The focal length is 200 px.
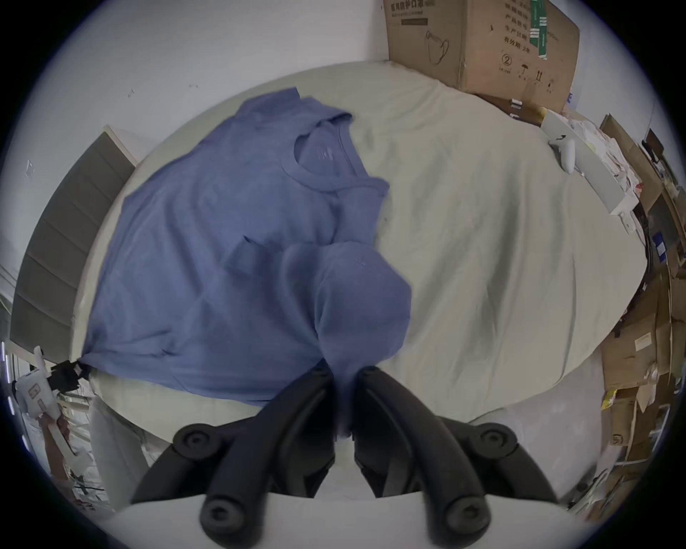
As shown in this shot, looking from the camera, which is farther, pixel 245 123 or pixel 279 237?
pixel 245 123

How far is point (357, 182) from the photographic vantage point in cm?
19.7

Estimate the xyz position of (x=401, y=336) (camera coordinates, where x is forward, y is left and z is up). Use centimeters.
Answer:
(14.0, -4.3, -4.5)

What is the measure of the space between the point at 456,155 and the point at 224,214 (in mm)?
298

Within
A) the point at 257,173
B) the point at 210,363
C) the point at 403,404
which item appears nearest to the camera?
the point at 403,404

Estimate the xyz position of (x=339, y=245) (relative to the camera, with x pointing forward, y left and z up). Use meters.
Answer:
(0.172, 0.003, 0.026)

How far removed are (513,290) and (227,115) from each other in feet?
2.547

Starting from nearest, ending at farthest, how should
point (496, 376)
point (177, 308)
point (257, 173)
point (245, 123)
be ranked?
1. point (496, 376)
2. point (177, 308)
3. point (257, 173)
4. point (245, 123)

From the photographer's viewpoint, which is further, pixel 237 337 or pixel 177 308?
pixel 177 308

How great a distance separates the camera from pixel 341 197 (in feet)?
0.630

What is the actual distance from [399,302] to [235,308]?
0.460ft

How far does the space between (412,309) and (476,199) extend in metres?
0.138

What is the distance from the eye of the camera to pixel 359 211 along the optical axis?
184 millimetres

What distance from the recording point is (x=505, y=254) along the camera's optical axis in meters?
0.146

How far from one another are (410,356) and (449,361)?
1.17 inches

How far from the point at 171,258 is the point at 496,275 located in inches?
13.96

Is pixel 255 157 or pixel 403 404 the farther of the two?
pixel 255 157

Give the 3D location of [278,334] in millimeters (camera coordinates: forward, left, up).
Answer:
(157, 53, -49)

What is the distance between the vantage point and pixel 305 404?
0.064 meters

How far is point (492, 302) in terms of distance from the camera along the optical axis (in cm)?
13.4

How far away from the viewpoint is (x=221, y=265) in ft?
0.610

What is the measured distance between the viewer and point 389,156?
0.694 feet

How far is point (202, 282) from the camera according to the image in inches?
7.37
